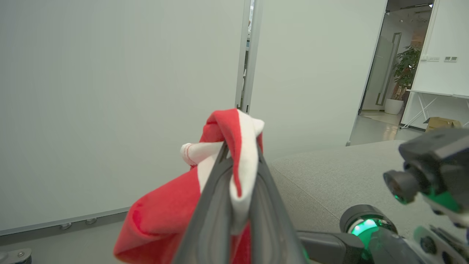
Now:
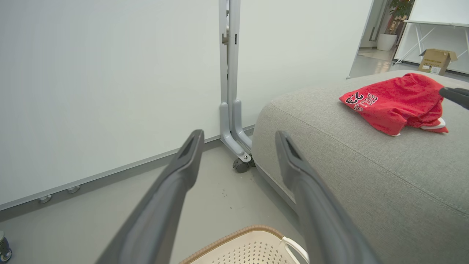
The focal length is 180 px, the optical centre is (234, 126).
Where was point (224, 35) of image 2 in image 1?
[238, 105]
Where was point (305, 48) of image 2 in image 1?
[306, 116]
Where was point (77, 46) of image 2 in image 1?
[129, 108]
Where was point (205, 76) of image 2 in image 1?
hidden
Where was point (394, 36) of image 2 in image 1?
[401, 102]
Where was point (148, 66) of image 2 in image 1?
[176, 125]
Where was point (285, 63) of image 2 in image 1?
[288, 127]
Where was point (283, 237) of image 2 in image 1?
out of view
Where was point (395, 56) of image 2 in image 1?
[402, 121]
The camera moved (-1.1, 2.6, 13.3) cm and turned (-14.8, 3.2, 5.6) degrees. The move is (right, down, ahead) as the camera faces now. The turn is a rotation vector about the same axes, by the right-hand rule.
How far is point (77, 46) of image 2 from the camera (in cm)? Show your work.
Match in image 1: (129, 108)
Lens distortion: too large to triangulate
Depth ≈ 43.7 cm
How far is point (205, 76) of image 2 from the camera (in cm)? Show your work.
Match in image 1: hidden, so can't triangulate
Depth ≈ 67.1 cm
